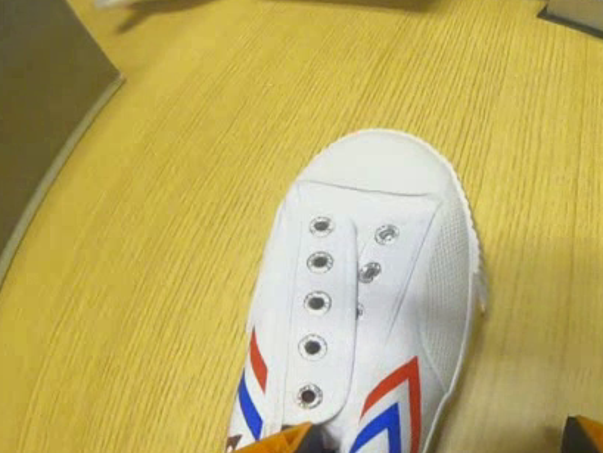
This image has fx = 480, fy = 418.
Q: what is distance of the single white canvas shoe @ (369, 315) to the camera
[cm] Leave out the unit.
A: 16.4
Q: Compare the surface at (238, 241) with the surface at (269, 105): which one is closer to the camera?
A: surface at (238, 241)
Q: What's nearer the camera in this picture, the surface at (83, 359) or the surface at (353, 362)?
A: surface at (353, 362)
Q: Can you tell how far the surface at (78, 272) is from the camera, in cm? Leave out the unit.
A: 30.0
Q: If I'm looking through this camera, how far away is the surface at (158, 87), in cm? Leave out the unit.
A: 37.1
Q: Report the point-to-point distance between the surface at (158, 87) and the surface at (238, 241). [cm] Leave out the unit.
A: 19.3
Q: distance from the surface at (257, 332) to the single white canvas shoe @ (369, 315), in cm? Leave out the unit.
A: 4.3
